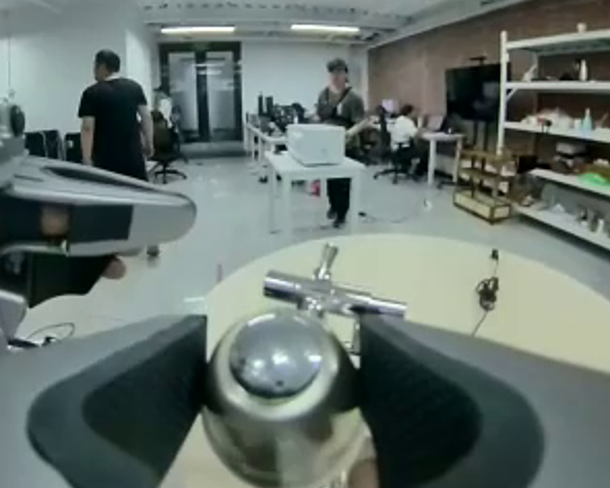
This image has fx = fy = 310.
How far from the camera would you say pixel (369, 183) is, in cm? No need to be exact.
444 cm.

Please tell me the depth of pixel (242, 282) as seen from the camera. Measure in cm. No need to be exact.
79 cm.

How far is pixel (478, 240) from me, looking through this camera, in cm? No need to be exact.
264 cm.

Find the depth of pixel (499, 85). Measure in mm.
2983 mm.

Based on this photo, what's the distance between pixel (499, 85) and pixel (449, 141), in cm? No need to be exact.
134 cm.

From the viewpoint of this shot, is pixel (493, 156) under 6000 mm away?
Yes.

